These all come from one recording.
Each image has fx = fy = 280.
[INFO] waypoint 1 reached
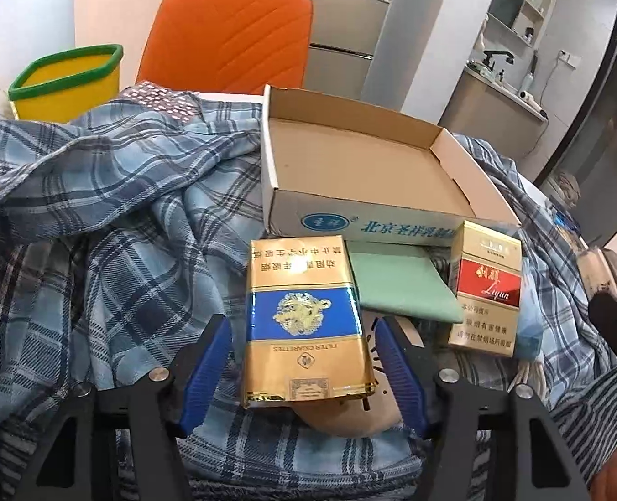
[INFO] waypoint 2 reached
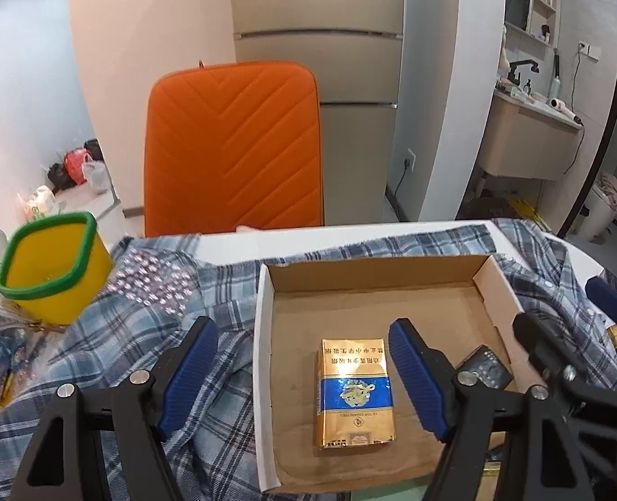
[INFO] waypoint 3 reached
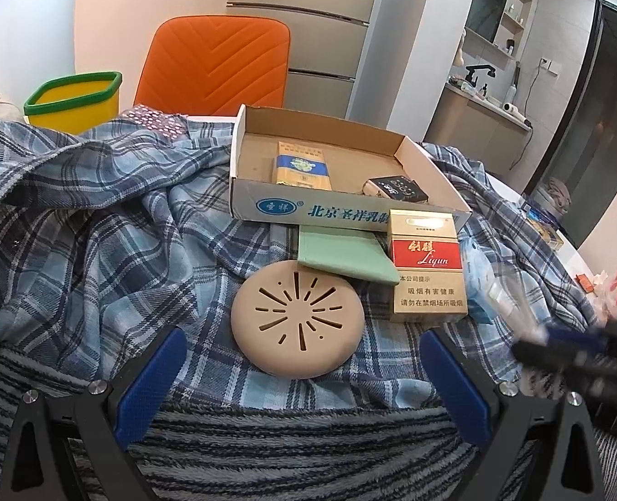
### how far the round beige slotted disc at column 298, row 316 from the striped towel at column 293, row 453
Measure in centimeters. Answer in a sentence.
Measured in 3D, the distance from the round beige slotted disc at column 298, row 316 to the striped towel at column 293, row 453 is 8.4 centimetres.

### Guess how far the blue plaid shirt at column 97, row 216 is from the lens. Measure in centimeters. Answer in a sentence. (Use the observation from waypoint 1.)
From where the picture was taken, the blue plaid shirt at column 97, row 216 is about 11.8 centimetres away.

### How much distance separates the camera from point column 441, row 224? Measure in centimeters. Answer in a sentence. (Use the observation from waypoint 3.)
The distance from the camera to point column 441, row 224 is 20.5 centimetres.

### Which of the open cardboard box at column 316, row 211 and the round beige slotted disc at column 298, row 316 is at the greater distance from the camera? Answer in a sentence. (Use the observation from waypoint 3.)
Of the open cardboard box at column 316, row 211 and the round beige slotted disc at column 298, row 316, the one farther from the camera is the open cardboard box.

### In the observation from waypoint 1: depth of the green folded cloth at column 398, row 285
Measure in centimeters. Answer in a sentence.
The green folded cloth at column 398, row 285 sits 15.8 centimetres from the camera.

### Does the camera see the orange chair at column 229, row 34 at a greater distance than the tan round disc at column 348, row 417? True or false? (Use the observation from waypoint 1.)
True

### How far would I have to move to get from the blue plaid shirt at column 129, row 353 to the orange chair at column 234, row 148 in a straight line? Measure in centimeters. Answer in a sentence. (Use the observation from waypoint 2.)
Measured in 3D, the distance from the blue plaid shirt at column 129, row 353 to the orange chair at column 234, row 148 is 38.7 centimetres.

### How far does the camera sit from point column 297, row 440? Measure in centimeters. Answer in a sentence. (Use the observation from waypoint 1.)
The estimated depth of point column 297, row 440 from the camera is 11.8 centimetres.

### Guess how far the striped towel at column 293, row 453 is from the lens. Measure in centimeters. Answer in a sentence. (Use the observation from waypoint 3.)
Measured from the camera, the striped towel at column 293, row 453 is 9.1 centimetres away.

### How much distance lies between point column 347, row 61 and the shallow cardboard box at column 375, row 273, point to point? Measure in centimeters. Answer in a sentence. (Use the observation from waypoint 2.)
Point column 347, row 61 and the shallow cardboard box at column 375, row 273 are 73.7 centimetres apart.

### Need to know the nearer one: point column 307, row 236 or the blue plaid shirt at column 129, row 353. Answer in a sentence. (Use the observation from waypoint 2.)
In the comparison between point column 307, row 236 and the blue plaid shirt at column 129, row 353, the closer to the camera is the blue plaid shirt at column 129, row 353.

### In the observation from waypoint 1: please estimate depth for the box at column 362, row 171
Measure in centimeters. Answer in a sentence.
The box at column 362, row 171 lies at roughly 26.3 centimetres from the camera.

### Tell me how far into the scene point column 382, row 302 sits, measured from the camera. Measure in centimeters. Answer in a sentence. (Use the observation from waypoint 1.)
The distance from the camera to point column 382, row 302 comes out to 14.2 centimetres.

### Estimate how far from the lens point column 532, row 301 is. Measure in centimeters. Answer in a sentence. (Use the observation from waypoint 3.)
Point column 532, row 301 lies at roughly 23.7 centimetres from the camera.

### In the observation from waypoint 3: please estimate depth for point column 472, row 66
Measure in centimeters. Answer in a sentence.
The distance from the camera to point column 472, row 66 is 126.9 centimetres.

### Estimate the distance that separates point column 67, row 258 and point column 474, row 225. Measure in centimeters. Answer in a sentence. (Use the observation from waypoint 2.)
The direct distance between point column 67, row 258 and point column 474, row 225 works out to 53.2 centimetres.

